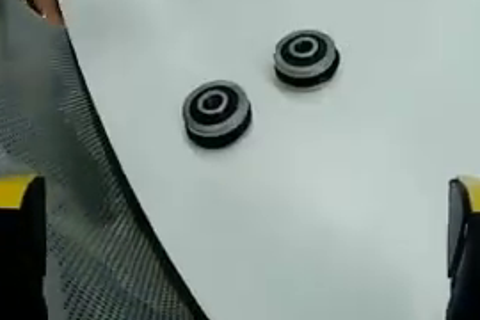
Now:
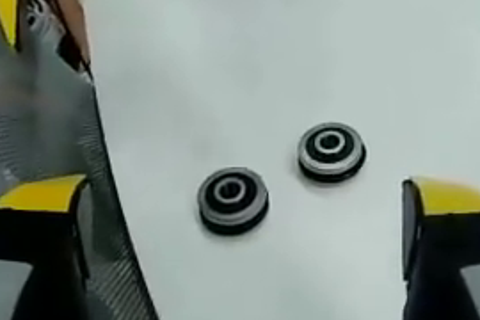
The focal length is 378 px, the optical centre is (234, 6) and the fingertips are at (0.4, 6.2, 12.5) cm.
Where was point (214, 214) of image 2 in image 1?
[199, 127]
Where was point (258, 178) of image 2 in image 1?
[239, 88]
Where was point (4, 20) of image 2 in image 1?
out of view
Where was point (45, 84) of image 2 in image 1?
[18, 31]
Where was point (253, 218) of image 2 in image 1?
[237, 128]
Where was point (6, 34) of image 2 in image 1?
out of view
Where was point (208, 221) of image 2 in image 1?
[194, 134]
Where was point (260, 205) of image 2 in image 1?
[243, 114]
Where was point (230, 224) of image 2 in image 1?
[215, 136]
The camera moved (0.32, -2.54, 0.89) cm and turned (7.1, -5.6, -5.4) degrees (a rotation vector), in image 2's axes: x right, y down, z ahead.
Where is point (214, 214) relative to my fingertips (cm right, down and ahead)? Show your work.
Same point in image 1: (199, 127)
Lens distortion: too large to triangulate
Estimated depth ≈ 19.5 cm
Right of the camera ≈ -1.2 cm
Down from the camera ≈ 12.0 cm
Offset = (right, down, depth) − fingertips = (-1.2, 12.0, 19.5) − (0.4, 6.2, 12.5) = (-1.6, 5.8, 7.0) cm
Would closing now pinch that exact spot? no
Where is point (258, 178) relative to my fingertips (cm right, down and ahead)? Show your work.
Same point in image 1: (239, 88)
Lens distortion: too large to triangulate
Estimated depth ≈ 21.2 cm
Right of the camera ≈ 1.5 cm
Down from the camera ≈ 10.5 cm
Offset = (right, down, depth) − fingertips = (1.5, 10.5, 21.2) − (0.4, 6.2, 12.5) = (1.1, 4.3, 8.7) cm
Would closing now pinch that exact spot? no
